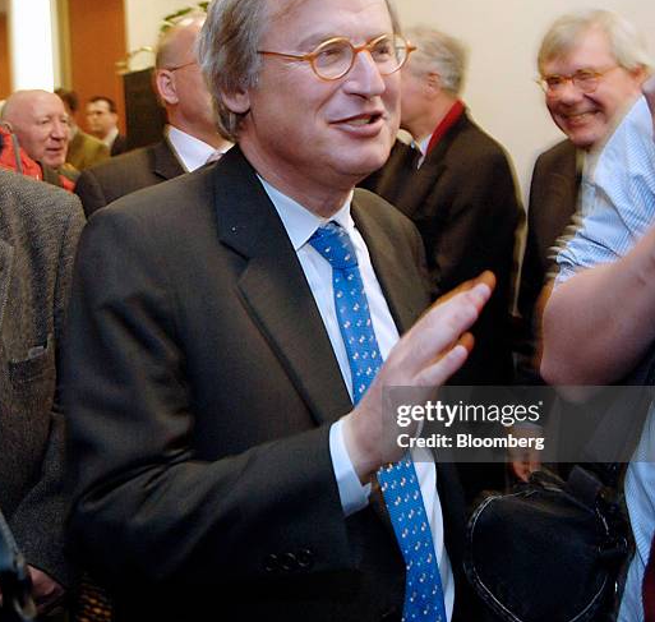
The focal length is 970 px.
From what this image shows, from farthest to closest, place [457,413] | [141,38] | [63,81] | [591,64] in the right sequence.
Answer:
[63,81] > [141,38] > [591,64] > [457,413]

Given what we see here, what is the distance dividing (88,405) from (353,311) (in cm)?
41

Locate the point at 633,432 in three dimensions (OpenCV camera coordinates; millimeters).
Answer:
(359, 142, 1140)

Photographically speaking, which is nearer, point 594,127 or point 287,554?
point 287,554

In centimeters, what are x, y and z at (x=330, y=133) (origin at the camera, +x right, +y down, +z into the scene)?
(0, -26, 141)

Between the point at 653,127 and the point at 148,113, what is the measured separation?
440cm

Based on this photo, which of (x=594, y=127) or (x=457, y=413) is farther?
(x=594, y=127)

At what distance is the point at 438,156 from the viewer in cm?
333

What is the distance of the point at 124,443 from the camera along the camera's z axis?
1.19 metres

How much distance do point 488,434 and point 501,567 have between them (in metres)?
0.25

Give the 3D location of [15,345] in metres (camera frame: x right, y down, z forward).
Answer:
(-0.53, 0.06, 1.64)

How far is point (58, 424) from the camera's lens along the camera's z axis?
1.71 m

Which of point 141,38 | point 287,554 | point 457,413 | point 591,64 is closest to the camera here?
point 287,554

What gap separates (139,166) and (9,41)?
1165cm

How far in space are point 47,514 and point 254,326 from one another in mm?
609

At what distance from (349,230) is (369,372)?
26cm

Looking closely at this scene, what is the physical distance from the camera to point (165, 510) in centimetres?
116

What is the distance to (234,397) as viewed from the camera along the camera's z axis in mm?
1263

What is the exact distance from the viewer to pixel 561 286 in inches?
45.9

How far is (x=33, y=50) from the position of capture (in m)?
12.7

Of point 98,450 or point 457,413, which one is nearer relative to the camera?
point 98,450

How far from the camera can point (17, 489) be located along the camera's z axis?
1624 millimetres

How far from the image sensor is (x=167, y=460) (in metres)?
1.21
